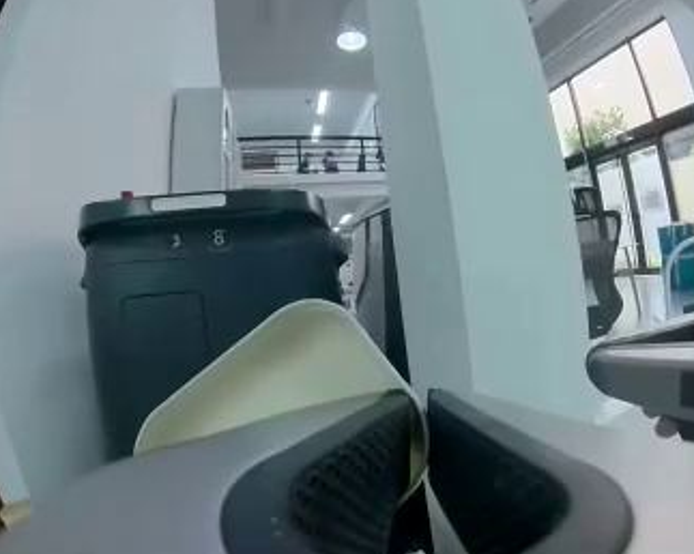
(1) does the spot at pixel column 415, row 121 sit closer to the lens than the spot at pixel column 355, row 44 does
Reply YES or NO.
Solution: YES
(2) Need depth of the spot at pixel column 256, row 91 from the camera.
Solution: about 5.15 m
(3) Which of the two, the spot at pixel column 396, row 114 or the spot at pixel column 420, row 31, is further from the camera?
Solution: the spot at pixel column 396, row 114
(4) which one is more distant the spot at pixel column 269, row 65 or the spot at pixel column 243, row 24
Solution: the spot at pixel column 269, row 65
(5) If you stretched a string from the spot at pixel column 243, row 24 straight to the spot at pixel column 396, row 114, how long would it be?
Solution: about 5.10 m
